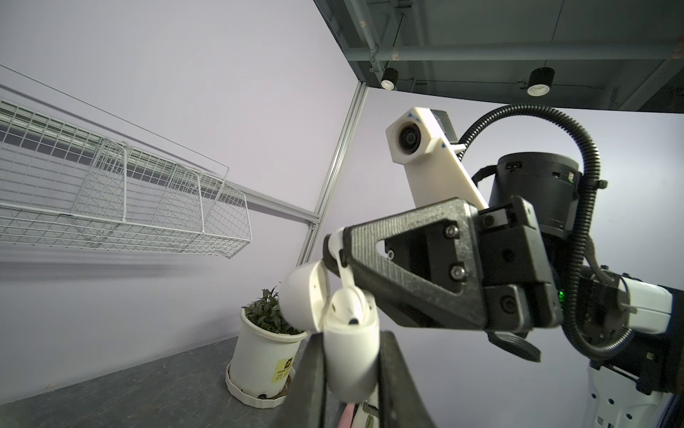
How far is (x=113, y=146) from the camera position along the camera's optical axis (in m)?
0.369

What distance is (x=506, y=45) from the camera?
6.476 feet

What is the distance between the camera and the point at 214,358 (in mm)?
579

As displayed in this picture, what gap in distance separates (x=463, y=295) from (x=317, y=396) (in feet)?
0.231

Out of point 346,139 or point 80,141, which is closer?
point 80,141

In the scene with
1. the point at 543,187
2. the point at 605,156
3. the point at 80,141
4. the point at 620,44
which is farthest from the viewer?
the point at 620,44

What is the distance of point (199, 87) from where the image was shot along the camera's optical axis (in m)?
0.473

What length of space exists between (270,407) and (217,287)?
30.8 cm

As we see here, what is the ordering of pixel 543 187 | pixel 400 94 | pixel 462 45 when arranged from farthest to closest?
pixel 462 45 → pixel 400 94 → pixel 543 187

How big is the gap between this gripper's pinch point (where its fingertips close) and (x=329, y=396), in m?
0.631

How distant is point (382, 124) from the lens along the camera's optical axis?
942 mm

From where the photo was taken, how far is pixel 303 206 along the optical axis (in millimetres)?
870

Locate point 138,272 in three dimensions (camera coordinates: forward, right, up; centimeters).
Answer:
(48.9, -42.2, -11.8)

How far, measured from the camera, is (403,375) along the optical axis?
2.82 inches

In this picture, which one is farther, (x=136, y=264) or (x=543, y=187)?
(x=136, y=264)

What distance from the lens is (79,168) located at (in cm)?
36.6

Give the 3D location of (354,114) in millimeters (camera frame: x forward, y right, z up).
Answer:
(976, 38, 367)

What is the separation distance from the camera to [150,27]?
1.274 ft

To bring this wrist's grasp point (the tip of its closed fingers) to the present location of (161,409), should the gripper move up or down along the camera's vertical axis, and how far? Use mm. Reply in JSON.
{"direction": "down", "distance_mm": 273}

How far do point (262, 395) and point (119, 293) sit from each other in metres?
0.344

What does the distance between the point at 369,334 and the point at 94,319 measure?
2.017ft

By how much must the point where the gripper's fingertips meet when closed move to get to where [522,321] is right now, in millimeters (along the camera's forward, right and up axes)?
(0, 71, 9)

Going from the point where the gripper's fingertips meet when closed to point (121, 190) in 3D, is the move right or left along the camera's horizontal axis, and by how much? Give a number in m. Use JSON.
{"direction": "left", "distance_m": 0.388}

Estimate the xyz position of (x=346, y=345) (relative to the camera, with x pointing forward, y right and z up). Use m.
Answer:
(0.079, 0.001, -0.042)

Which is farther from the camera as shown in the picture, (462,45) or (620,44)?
(462,45)

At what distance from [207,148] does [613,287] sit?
62.4 cm

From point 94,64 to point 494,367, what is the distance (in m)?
1.022
